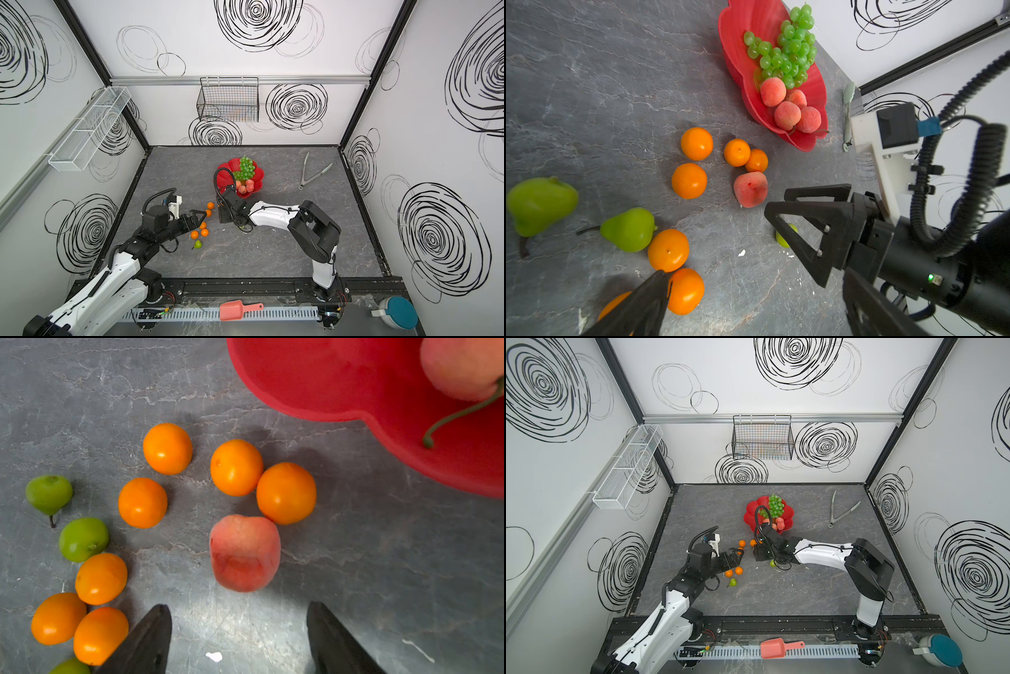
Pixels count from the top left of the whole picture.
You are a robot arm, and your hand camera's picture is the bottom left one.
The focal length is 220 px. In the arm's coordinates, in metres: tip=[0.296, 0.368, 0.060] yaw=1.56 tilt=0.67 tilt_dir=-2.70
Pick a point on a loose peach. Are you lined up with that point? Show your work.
Loose peach: pixel (245, 554)
Going straight down, the gripper lands at: (264, 584)
Error right in the picture: about -0.001 m
Error up in the picture: about 0.022 m
Picture right, in the arm's axes = (cos(yaw), sin(yaw)) = (cos(1.56), sin(1.56)) = (0.011, 1.000)
Picture up, in the arm's axes = (-sin(yaw), cos(yaw)) = (-1.000, 0.011)
Move = error right * picture right + error up * picture up = -0.001 * (0.011, 1.000) + 0.022 * (-1.000, 0.011) = (-0.022, -0.001) m
Target = tip + move = (0.296, 0.368) + (-0.022, -0.001) = (0.274, 0.367) m
Length of the move = sqrt((-0.022)^2 + (-0.001)^2) = 0.022 m
Lined up (within 0.02 m)? 0.022 >= 0.02, so no
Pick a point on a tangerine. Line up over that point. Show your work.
Tangerine: pixel (285, 494)
Going straight down, the gripper lands at: (264, 584)
Error right in the picture: about 0.017 m
Error up in the picture: about 0.050 m
Picture right, in the arm's axes = (cos(yaw), sin(yaw)) = (cos(1.56), sin(1.56)) = (0.011, 1.000)
Picture up, in the arm's axes = (-sin(yaw), cos(yaw)) = (-1.000, 0.011)
Move = error right * picture right + error up * picture up = 0.017 * (0.011, 1.000) + 0.050 * (-1.000, 0.011) = (-0.050, 0.018) m
Target = tip + move = (0.296, 0.368) + (-0.050, 0.018) = (0.246, 0.386) m
Length of the move = sqrt((-0.050)^2 + 0.018^2) = 0.053 m
Already lined up (within 0.02 m)? 0.053 >= 0.02, so no
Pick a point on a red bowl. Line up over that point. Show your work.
Red bowl: pixel (322, 360)
Going straight down, the gripper lands at: (264, 584)
Error right in the picture: about 0.039 m
Error up in the picture: about 0.125 m
Picture right, in the arm's axes = (cos(yaw), sin(yaw)) = (cos(1.56), sin(1.56)) = (0.011, 1.000)
Picture up, in the arm's axes = (-sin(yaw), cos(yaw)) = (-1.000, 0.011)
Move = error right * picture right + error up * picture up = 0.039 * (0.011, 1.000) + 0.125 * (-1.000, 0.011) = (-0.125, 0.040) m
Target = tip + move = (0.296, 0.368) + (-0.125, 0.040) = (0.171, 0.408) m
Length of the move = sqrt((-0.125)^2 + 0.040^2) = 0.131 m
Already lined up (within 0.02 m)? 0.131 >= 0.02, so no
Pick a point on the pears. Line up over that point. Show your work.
Pears: pixel (82, 539)
Going straight down, the gripper lands at: (264, 584)
Error right in the picture: about -0.126 m
Error up in the picture: about 0.024 m
Picture right, in the arm's axes = (cos(yaw), sin(yaw)) = (cos(1.56), sin(1.56)) = (0.011, 1.000)
Picture up, in the arm's axes = (-sin(yaw), cos(yaw)) = (-1.000, 0.011)
Move = error right * picture right + error up * picture up = -0.126 * (0.011, 1.000) + 0.024 * (-1.000, 0.011) = (-0.025, -0.126) m
Target = tip + move = (0.296, 0.368) + (-0.025, -0.126) = (0.271, 0.242) m
Length of the move = sqrt((-0.025)^2 + (-0.126)^2) = 0.128 m
Already lined up (within 0.02 m)? 0.128 >= 0.02, so no
